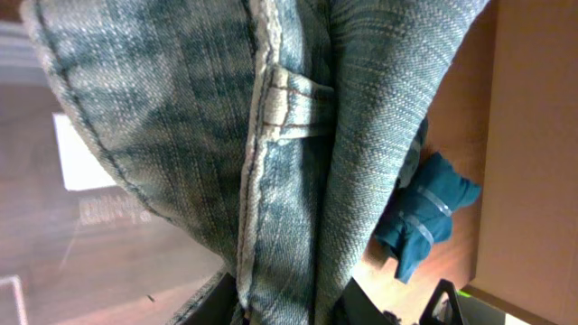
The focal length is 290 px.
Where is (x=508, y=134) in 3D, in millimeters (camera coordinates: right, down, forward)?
(525, -68, 698)

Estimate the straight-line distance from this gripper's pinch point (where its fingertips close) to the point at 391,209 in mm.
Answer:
472

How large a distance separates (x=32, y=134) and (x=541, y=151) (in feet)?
2.902

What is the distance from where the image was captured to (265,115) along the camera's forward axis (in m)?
0.069

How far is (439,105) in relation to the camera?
0.595 meters

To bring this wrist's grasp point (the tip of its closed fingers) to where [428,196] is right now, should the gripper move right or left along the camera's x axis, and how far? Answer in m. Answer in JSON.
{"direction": "right", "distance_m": 0.245}

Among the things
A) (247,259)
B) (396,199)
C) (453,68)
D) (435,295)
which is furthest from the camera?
(453,68)

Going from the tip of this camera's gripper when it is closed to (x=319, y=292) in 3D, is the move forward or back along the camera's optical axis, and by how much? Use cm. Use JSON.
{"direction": "back", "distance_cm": 2.2}

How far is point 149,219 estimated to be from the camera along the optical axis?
317mm

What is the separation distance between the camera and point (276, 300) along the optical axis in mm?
73

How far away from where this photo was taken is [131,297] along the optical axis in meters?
0.319

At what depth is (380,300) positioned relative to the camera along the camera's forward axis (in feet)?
1.903

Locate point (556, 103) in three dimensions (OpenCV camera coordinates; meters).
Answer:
(0.568, -0.127, 0.617)

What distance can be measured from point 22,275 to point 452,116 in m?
0.727

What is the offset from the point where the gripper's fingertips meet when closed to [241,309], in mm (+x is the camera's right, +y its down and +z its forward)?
(-10, 1, -26)

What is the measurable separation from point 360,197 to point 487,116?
80.8 cm

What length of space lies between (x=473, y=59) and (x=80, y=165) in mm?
747

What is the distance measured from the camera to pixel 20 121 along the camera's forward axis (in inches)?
9.71

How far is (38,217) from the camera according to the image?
0.264 metres

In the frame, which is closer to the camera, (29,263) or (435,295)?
(29,263)

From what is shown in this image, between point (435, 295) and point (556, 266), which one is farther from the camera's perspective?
point (556, 266)

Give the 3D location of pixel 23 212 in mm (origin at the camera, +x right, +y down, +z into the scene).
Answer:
(-236, 44, 258)

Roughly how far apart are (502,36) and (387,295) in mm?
639

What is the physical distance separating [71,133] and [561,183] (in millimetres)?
879

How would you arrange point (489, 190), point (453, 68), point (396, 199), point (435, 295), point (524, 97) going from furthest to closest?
1. point (489, 190)
2. point (524, 97)
3. point (453, 68)
4. point (396, 199)
5. point (435, 295)

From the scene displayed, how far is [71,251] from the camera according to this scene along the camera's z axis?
0.282 meters

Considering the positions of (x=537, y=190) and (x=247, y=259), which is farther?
(x=537, y=190)
